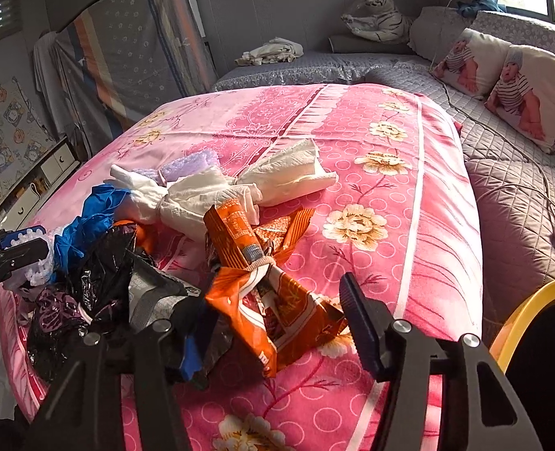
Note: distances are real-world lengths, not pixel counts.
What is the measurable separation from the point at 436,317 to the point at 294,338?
0.304 feet

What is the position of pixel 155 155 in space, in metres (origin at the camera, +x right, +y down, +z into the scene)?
(-0.206, -0.114, 0.375)

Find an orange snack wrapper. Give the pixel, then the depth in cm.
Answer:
(266, 295), 13.3 cm

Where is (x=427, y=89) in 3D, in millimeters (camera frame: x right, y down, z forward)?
(617, -552, 779)

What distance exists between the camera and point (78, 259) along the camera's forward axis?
155mm

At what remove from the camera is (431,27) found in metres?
1.131

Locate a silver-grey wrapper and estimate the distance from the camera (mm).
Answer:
(152, 299), 118 mm

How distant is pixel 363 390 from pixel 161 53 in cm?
225.7

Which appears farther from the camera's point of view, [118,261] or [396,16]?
[396,16]

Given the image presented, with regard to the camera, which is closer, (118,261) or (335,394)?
(335,394)

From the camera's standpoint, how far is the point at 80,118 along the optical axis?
1901 mm

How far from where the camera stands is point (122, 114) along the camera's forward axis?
74.90 inches

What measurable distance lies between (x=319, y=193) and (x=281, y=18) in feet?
7.479

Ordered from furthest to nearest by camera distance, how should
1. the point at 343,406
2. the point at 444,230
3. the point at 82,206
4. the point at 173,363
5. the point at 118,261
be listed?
the point at 82,206
the point at 444,230
the point at 118,261
the point at 343,406
the point at 173,363

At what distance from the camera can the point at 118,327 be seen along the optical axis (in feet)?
0.458

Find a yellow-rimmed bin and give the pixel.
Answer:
[548, 356]

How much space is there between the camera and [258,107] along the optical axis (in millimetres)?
426

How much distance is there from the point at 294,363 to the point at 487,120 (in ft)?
2.970

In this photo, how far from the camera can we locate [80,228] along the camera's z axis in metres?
0.164

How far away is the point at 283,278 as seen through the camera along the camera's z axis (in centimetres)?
13.0
